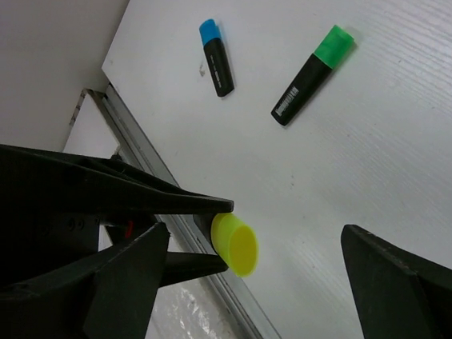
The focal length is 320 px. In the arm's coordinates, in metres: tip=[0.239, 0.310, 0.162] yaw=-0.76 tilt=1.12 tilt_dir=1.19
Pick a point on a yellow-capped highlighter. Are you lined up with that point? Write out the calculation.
Yellow-capped highlighter: at (236, 245)
Where the gripper would land if it went straight down: (253, 229)
Offset right in the picture ≈ -0.007 m
Offset up in the picture ≈ -0.008 m
Picture right, in the arm's axes = (cos(yaw), sin(yaw)) = (cos(-0.76), sin(-0.76)) = (0.725, -0.689)
Picture up, in the arm's axes = (-sin(yaw), cos(yaw)) = (0.689, 0.725)
Move = offset right × picture right + offset up × picture up = -0.007 × (0.725, -0.689) + (-0.008) × (0.689, 0.725) = (-0.011, -0.001) m
Goal = tip + move = (0.239, 0.310) + (-0.011, -0.001) = (0.228, 0.309) m
Length of the move = √((-0.011)² + (-0.001)²) = 0.011 m
Lined up (within 0.02 m)? 0.011 < 0.02, so yes
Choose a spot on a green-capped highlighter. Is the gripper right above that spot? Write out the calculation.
Green-capped highlighter: at (312, 75)
Where the gripper would land if it went straight down: (253, 229)
Offset right in the picture ≈ -0.039 m (as if seen from straight overhead; perspective puts the point's pixel right of the landing spot)
Offset up in the picture ≈ 0.146 m
Picture right, in the arm's axes = (cos(yaw), sin(yaw)) = (cos(-0.76), sin(-0.76)) = (0.725, -0.689)
Picture up, in the arm's axes = (-sin(yaw), cos(yaw)) = (0.689, 0.725)
Move = offset right × picture right + offset up × picture up = -0.039 × (0.725, -0.689) + 0.146 × (0.689, 0.725) = (0.072, 0.133) m
Goal = tip + move = (0.239, 0.310) + (0.072, 0.133) = (0.311, 0.443) m
Length of the move = √(0.072² + 0.133²) = 0.151 m
Lined up (within 0.02 m)? 0.151 ≥ 0.02, so no
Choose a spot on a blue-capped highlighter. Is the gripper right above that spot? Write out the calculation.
Blue-capped highlighter: at (216, 57)
Where the gripper would land if it went straight down: (253, 229)
Offset right in the picture ≈ -0.170 m
Offset up in the picture ≈ 0.212 m
Picture right, in the arm's axes = (cos(yaw), sin(yaw)) = (cos(-0.76), sin(-0.76)) = (0.725, -0.689)
Picture up, in the arm's axes = (-sin(yaw), cos(yaw)) = (0.689, 0.725)
Move = offset right × picture right + offset up × picture up = -0.170 × (0.725, -0.689) + 0.212 × (0.689, 0.725) = (0.023, 0.271) m
Goal = tip + move = (0.239, 0.310) + (0.023, 0.271) = (0.262, 0.581) m
Length of the move = √(0.023² + 0.271²) = 0.272 m
Lined up (within 0.02 m)? 0.272 ≥ 0.02, so no
